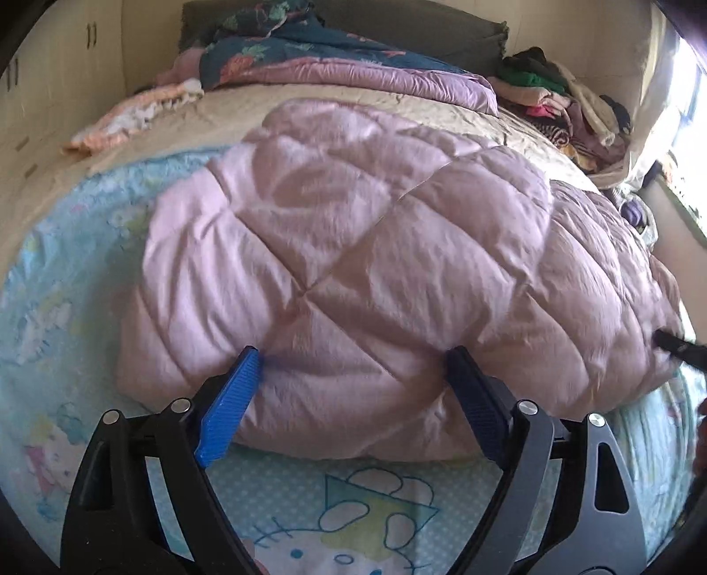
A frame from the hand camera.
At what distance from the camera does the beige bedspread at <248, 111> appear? 0.528 m
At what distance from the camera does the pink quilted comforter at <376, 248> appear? 0.113 m
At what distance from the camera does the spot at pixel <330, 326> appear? 0.103 m
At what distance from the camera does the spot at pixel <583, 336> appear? 0.101 m
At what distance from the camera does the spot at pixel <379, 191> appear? 0.135 m
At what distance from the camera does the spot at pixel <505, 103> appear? 1.202 m
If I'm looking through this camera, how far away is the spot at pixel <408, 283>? 0.106 m
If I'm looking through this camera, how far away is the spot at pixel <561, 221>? 0.139 m
